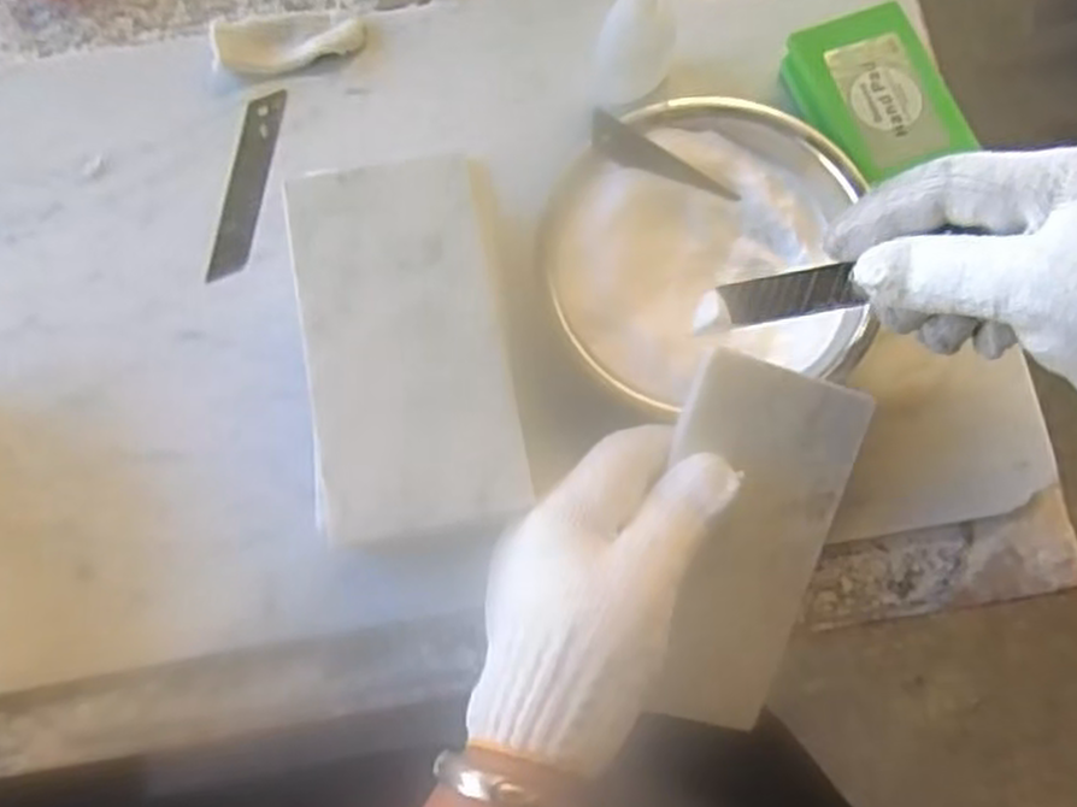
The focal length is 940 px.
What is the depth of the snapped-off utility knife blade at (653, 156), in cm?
42.9
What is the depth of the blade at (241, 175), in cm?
46.5
